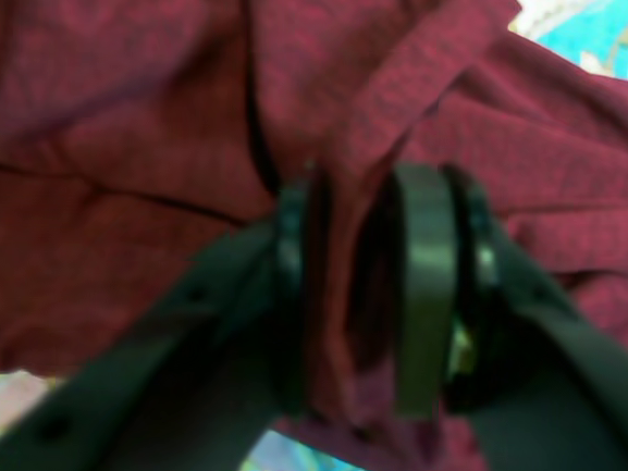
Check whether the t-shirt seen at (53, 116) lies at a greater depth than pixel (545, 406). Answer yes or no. yes
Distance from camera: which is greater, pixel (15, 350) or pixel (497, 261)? pixel (15, 350)
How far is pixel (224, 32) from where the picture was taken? 15.5cm
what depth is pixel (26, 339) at 16.2cm
